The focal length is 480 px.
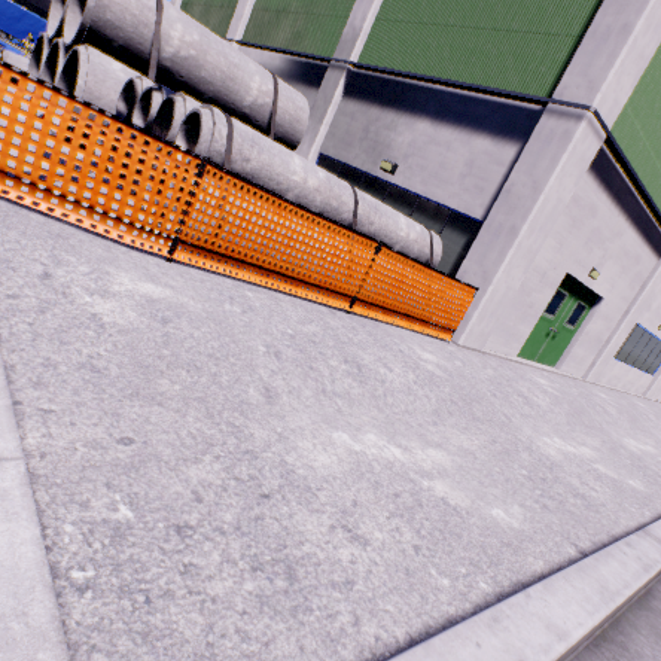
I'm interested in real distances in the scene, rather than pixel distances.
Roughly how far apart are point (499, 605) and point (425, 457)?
2.48 m

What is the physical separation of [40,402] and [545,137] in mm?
9677

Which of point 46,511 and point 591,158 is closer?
point 46,511

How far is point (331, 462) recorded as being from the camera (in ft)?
12.5

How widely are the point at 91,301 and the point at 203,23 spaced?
23700 millimetres

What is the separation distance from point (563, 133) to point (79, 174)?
828cm

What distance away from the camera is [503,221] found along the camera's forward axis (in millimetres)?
9683

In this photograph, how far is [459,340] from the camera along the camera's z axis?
392 inches

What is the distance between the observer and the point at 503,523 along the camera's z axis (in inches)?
161

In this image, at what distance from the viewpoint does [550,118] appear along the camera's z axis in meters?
9.34

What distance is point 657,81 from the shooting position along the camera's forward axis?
9.80 metres

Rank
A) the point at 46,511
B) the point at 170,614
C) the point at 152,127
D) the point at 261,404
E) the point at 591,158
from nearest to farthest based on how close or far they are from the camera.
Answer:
the point at 170,614 < the point at 46,511 < the point at 261,404 < the point at 152,127 < the point at 591,158

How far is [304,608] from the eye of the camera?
236cm

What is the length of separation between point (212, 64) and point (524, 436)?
11225 mm

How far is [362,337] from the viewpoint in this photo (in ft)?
22.9

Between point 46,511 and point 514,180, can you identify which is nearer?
point 46,511

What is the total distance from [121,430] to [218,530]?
3.15 ft

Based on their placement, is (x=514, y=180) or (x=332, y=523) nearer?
(x=332, y=523)

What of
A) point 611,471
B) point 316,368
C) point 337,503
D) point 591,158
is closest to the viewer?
point 337,503

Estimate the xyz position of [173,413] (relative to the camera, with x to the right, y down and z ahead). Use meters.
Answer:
(-1.11, 0.61, 3.53)

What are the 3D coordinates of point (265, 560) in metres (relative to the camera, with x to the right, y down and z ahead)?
(-0.34, 1.26, 2.56)

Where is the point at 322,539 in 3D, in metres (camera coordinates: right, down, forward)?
(-0.04, 1.31, 2.90)

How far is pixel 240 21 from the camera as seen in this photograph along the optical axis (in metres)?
20.1
